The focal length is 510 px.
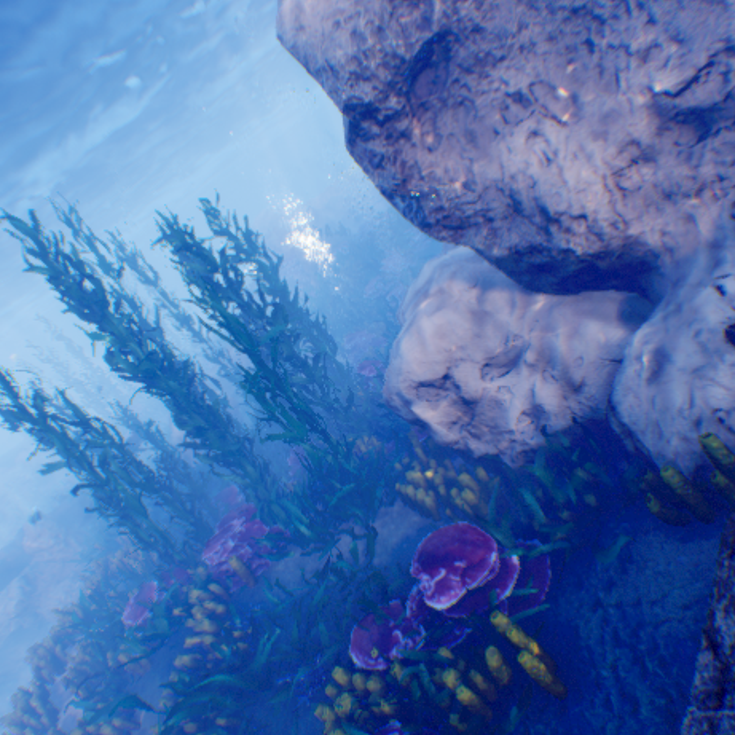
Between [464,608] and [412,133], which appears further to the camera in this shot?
[412,133]

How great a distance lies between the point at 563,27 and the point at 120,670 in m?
11.9

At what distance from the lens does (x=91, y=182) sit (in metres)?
28.5

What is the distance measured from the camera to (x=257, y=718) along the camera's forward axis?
6.73 metres

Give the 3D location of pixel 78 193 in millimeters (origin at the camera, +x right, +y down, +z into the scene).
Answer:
(-16806, -10032, 28540)

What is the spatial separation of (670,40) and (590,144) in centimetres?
107

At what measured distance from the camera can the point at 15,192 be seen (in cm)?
2145

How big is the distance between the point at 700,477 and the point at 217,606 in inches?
268

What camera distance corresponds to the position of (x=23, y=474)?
3327cm

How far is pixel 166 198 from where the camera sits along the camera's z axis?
52581 mm

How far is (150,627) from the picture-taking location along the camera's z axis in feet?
27.2

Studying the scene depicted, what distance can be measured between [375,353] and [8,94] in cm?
1357

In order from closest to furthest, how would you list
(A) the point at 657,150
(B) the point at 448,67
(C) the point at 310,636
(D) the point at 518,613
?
1. (D) the point at 518,613
2. (A) the point at 657,150
3. (B) the point at 448,67
4. (C) the point at 310,636

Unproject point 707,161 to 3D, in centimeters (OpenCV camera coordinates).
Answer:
(330, -200, 543)

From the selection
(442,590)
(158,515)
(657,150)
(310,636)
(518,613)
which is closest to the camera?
(518,613)

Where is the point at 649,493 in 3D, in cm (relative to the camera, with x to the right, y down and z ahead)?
(252, 115, 482)

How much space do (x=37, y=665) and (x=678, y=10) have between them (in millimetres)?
15180

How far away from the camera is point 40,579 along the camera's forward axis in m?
16.9

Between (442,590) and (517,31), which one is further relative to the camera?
(517,31)

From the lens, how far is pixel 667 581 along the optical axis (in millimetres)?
4512

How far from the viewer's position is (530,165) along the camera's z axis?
5.95 meters

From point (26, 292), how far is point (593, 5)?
163 ft

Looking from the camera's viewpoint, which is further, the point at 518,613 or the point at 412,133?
the point at 412,133
